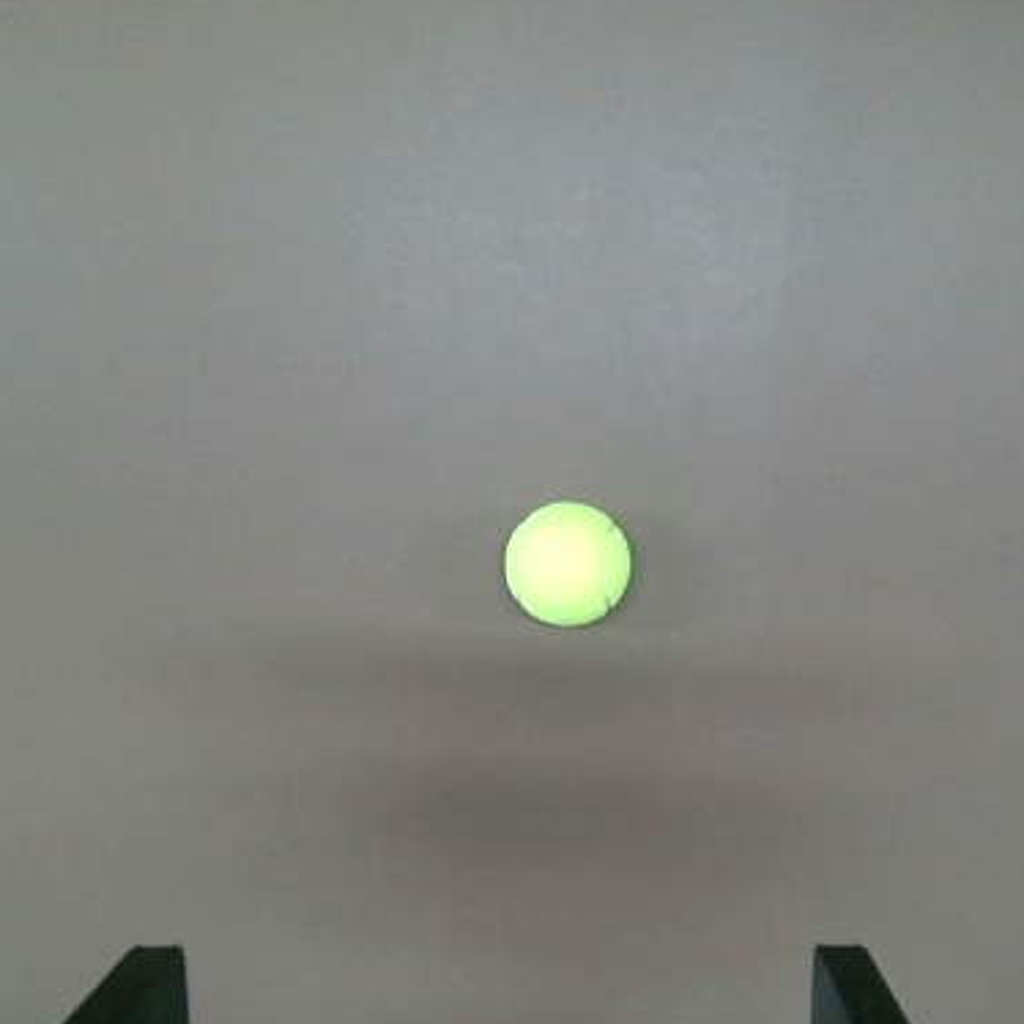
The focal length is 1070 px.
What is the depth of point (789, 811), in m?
0.61
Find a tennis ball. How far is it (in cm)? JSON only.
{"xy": [570, 562], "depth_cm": 54.3}
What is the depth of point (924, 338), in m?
0.57
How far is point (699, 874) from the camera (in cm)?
61.7
